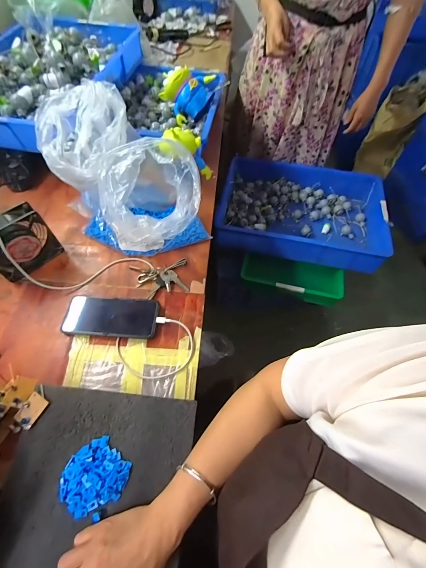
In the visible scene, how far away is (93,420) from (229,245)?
0.77 meters

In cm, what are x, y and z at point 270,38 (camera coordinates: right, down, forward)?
(17.7, -75.2, 80.4)

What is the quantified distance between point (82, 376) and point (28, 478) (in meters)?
0.14

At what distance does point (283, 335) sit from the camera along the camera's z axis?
4.114 feet

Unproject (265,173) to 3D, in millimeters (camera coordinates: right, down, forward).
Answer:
(233, -491, 1168)

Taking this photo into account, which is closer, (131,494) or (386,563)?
(386,563)

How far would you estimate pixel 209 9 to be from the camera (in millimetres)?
1426

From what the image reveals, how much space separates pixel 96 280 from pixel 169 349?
219 mm

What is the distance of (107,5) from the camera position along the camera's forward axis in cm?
95.8

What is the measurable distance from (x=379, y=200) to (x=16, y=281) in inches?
47.16

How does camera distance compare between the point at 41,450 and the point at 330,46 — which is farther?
the point at 330,46

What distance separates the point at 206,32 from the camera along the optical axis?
1.32m

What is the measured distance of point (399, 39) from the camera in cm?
82.1

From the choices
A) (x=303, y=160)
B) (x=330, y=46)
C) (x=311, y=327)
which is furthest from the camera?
(x=311, y=327)

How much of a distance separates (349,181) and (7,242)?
121.9 centimetres

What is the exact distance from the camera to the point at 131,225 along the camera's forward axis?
493 mm

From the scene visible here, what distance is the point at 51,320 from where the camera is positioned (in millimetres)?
496

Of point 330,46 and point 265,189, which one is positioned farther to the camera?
point 265,189

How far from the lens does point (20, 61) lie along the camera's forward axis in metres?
0.71

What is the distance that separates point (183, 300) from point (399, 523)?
42.5cm

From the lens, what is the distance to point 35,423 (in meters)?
0.39

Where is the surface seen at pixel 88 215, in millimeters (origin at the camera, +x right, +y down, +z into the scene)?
(-298, -163, 627)

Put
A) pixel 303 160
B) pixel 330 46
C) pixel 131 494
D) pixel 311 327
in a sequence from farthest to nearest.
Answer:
pixel 311 327 → pixel 303 160 → pixel 330 46 → pixel 131 494
